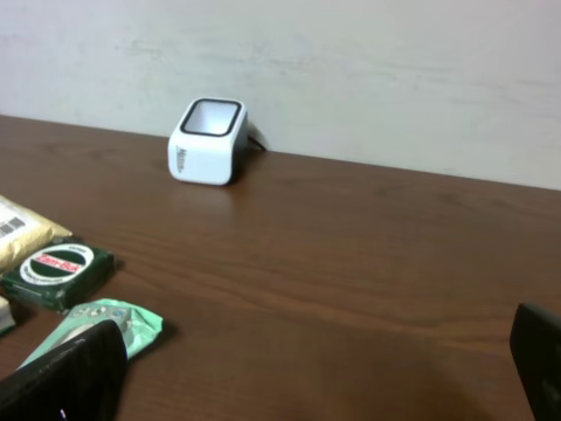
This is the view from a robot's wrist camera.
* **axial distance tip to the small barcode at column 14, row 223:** 23.8 cm
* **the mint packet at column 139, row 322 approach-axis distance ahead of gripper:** 14.5 cm
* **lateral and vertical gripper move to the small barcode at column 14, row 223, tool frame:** Left 27.5 cm and down 8.6 cm
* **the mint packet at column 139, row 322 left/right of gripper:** Left
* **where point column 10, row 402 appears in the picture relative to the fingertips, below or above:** Below
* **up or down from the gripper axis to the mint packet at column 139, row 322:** Down
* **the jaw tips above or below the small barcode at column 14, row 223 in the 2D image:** Below
